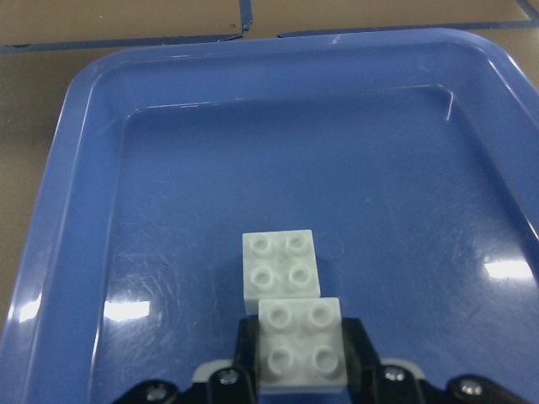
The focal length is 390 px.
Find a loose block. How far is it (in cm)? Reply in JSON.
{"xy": [280, 264], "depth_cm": 17.1}
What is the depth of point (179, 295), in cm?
18.3
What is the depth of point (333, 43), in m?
0.249
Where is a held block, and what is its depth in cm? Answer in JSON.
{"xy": [301, 346], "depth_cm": 14.5}
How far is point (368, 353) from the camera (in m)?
0.128
